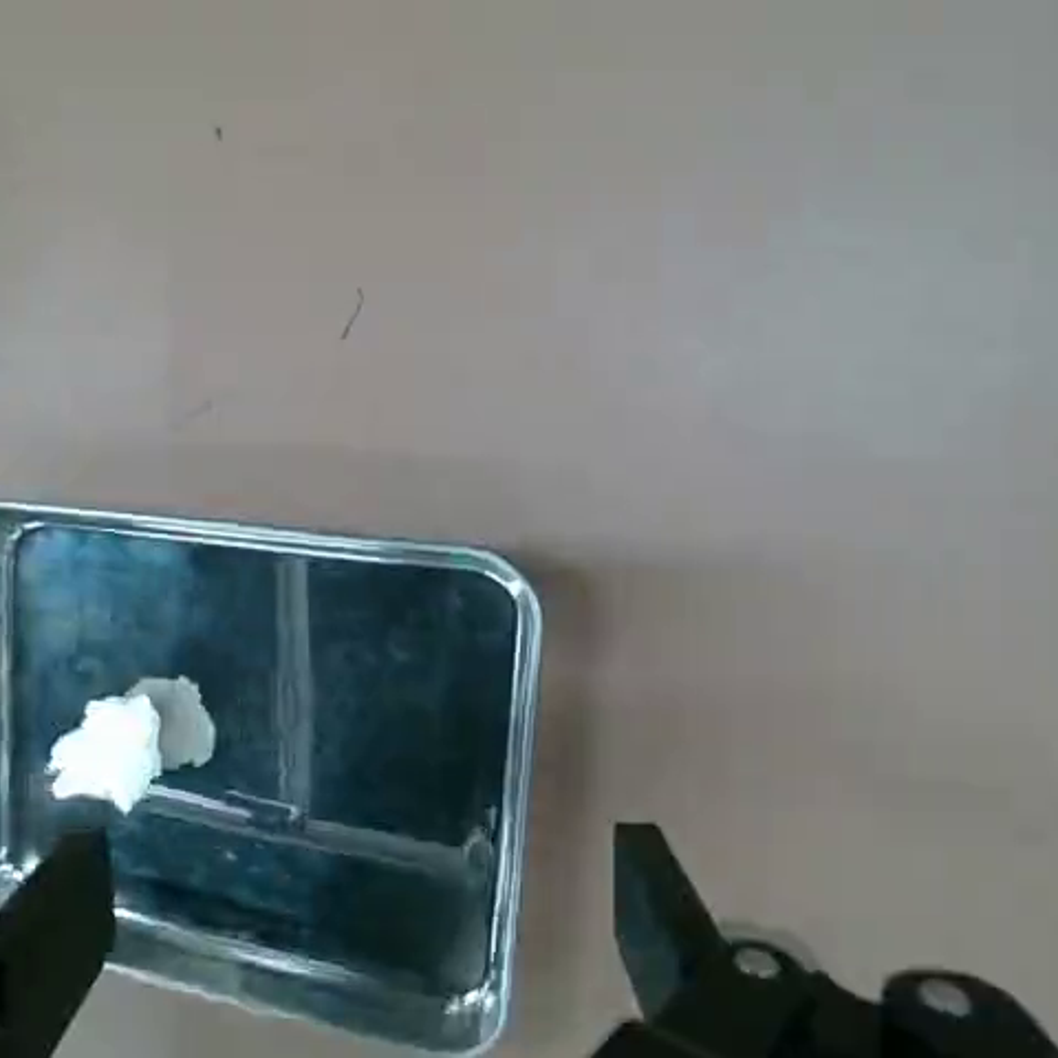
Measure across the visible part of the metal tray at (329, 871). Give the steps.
Physical size ~ 19.5 cm
Opposite edges: (210, 991), (257, 526)
Size in the image = sqrt((257 - 210)**2 + (991 - 526)**2) = 467 px
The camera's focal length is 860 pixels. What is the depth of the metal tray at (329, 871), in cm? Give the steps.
Depth = focal length * physical size / size in the image = 860 * 19.5 / 467 = 35.9 cm
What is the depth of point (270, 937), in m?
0.36
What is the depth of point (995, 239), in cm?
26.8
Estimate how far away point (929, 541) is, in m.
0.28
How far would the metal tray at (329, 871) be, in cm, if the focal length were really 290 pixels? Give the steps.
Depth = focal length * physical size / size in the image = 290 * 19.5 / 467 = 12.1 cm
